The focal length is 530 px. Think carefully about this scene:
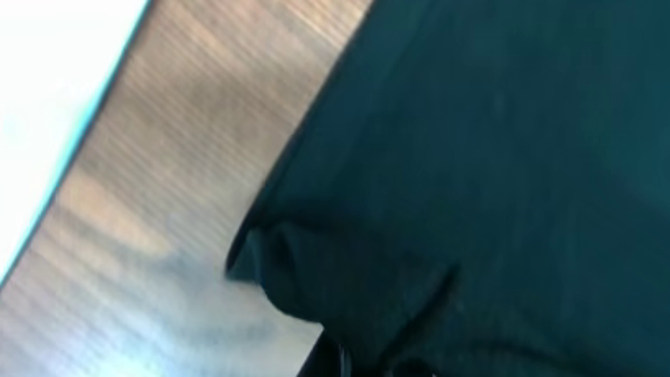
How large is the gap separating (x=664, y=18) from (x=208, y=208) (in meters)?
0.180

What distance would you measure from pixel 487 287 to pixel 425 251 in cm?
2.5

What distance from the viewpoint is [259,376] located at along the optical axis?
192mm

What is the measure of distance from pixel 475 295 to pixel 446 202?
3.4 centimetres

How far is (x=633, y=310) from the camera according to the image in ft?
0.598

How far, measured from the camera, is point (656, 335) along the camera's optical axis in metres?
0.181

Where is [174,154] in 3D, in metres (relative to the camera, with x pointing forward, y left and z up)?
(0.191, 0.056, 0.012)

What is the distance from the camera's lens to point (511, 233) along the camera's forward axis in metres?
0.187

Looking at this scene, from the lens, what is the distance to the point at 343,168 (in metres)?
0.189

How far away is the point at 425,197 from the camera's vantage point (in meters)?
0.188

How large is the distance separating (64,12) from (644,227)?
21.5 cm

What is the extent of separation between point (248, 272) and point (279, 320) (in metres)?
0.020

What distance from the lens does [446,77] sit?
0.187m

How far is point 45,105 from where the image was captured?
0.607 ft

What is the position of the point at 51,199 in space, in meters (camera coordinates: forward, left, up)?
(0.190, 0.097, -0.003)

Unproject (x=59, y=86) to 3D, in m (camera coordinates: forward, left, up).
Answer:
(0.184, 0.092, 0.035)

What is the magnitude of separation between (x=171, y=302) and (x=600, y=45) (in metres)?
0.179

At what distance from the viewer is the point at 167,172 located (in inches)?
7.52
